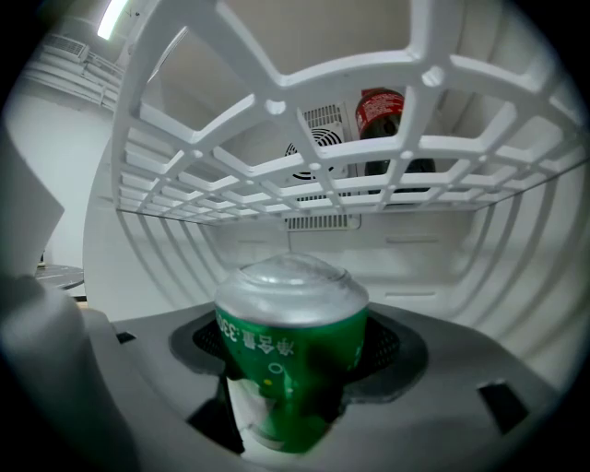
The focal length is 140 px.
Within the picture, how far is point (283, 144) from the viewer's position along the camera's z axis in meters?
0.193

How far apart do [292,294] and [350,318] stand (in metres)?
0.035

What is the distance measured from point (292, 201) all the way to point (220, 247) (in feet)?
0.608

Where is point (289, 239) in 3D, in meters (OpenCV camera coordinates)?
(-0.007, 0.008, 0.178)

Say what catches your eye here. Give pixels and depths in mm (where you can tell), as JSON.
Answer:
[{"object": "cola bottle", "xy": [380, 114], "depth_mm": 87}, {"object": "green drink can", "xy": [293, 369]}]

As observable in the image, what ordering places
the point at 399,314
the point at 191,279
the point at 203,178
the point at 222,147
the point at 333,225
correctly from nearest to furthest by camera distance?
the point at 399,314
the point at 333,225
the point at 191,279
the point at 203,178
the point at 222,147

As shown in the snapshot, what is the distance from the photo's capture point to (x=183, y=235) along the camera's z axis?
0.569ft

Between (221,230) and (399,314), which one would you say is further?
(221,230)

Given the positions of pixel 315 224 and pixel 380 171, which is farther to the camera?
pixel 315 224

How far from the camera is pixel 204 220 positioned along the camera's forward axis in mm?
185

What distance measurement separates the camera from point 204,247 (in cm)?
20.3

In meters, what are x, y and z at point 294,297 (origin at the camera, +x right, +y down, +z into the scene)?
(-0.001, 0.032, 0.066)

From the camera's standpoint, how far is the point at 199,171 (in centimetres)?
19.3

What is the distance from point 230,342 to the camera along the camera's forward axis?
6.2 centimetres

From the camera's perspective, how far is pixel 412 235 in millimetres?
120

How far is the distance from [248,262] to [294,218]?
3.78 inches

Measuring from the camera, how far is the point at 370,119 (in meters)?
0.095

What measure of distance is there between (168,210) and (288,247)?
0.482 feet
